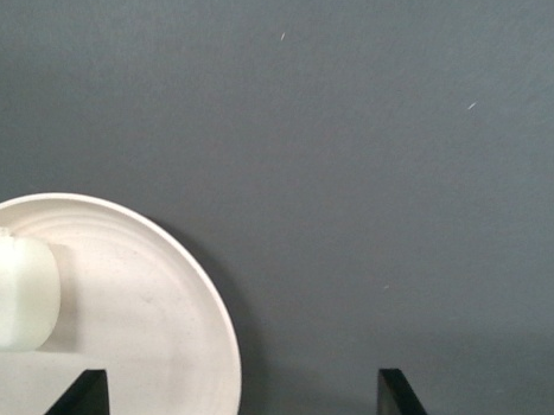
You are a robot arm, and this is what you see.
Estimate the distance from the camera to the surface at (320, 306). Use cm. Number only.
26.7
camera to the surface at (166, 317) distance pls
Use cm. Number only.
26.8
depth from camera for the surface at (197, 168)
Use cm. Number only.
26.5
Guess how far the surface at (133, 42) is from the lens. Use cm. Number only.
26.2
Camera distance of the surface at (441, 287)? Use cm. Number only.
26.2
How far is the surface at (319, 210) to the surface at (197, 168)? Use cm. Number only.
7.4
